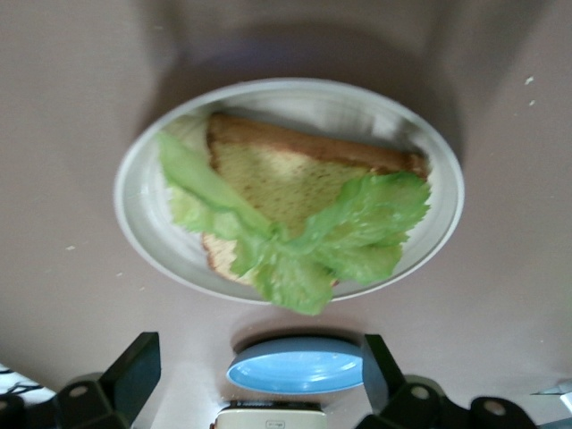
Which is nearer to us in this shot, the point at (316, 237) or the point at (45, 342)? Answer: point at (316, 237)
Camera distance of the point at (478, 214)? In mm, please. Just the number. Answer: 239
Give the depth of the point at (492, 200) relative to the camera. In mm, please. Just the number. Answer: 228
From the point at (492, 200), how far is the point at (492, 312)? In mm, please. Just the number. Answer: 198
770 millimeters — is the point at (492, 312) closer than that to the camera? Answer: Yes
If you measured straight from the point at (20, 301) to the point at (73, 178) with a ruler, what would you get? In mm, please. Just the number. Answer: 223
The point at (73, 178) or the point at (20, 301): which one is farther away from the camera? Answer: point at (20, 301)
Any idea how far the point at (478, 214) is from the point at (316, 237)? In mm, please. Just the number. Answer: 129
